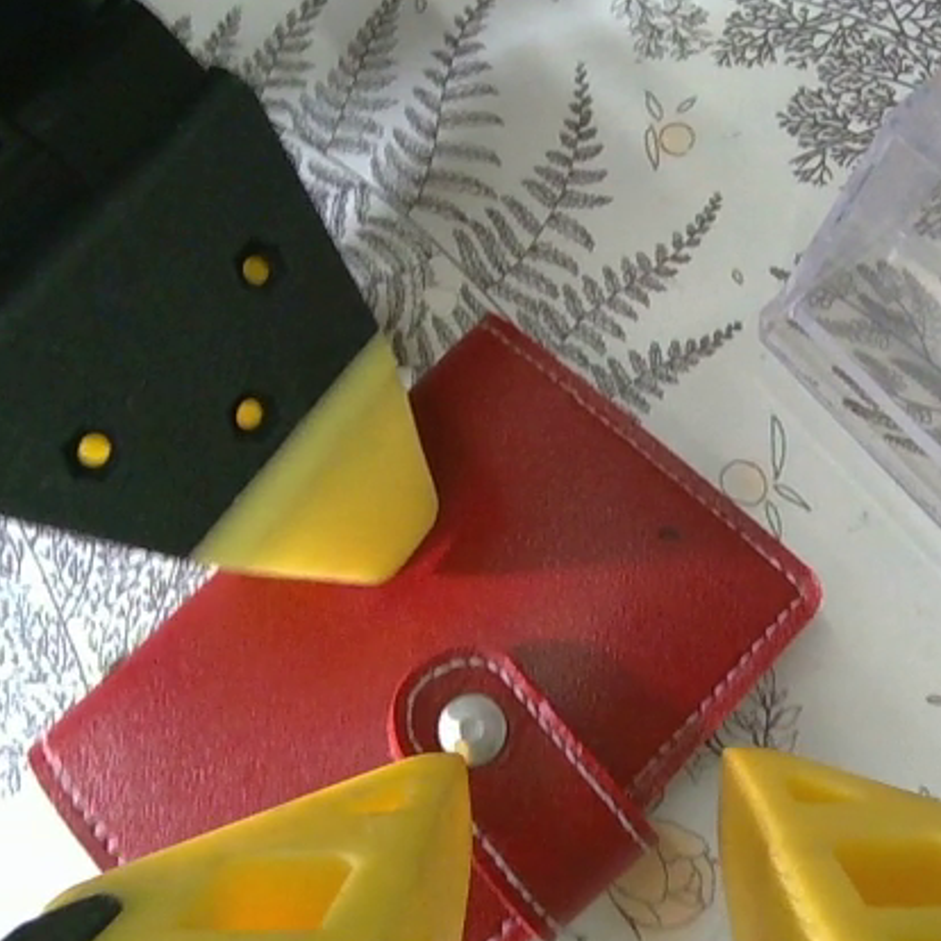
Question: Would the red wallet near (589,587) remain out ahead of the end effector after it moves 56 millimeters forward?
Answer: No.

